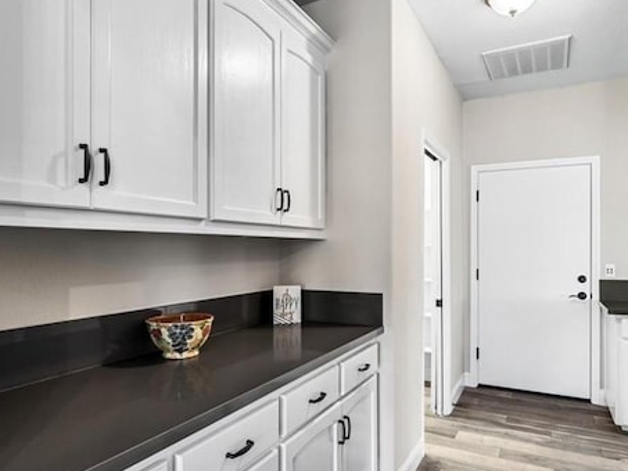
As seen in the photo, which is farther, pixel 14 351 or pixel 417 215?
pixel 417 215

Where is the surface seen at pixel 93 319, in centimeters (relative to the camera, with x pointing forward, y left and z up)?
(151, 74, -28)

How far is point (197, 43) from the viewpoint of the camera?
1534 mm

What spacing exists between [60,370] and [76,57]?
92 centimetres

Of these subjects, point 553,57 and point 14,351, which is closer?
point 14,351

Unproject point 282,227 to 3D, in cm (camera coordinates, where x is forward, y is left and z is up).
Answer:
(203, 14, 3)

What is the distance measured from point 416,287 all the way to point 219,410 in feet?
5.62

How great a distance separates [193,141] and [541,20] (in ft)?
7.44

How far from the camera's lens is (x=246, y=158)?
1773 millimetres

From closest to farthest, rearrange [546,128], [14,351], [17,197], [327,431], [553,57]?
[17,197] → [14,351] → [327,431] → [553,57] → [546,128]

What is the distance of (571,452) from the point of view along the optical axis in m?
2.69

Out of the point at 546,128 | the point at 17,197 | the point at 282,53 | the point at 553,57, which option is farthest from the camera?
the point at 546,128

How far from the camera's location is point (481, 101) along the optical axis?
13.1 ft

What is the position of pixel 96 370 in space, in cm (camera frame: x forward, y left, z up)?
(146, 71, -44)

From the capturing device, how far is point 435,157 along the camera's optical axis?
128 inches

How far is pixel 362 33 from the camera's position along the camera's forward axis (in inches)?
91.2

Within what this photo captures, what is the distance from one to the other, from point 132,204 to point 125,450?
67 cm

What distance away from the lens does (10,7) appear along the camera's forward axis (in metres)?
1.01

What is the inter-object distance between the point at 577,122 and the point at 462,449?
2751mm

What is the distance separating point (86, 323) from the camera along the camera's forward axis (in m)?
1.49

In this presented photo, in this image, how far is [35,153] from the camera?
41.3 inches

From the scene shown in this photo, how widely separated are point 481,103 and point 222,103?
3.08 m

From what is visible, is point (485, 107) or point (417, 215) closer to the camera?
point (417, 215)
